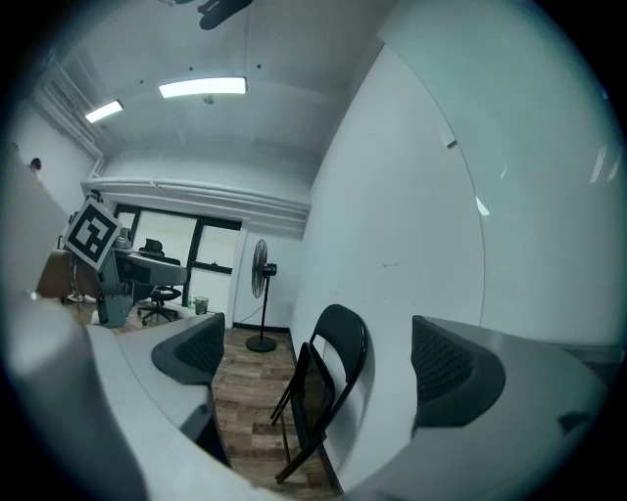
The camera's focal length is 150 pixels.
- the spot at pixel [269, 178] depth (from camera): 236cm
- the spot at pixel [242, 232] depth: 227cm
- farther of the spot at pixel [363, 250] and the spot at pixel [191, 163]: The spot at pixel [191, 163]
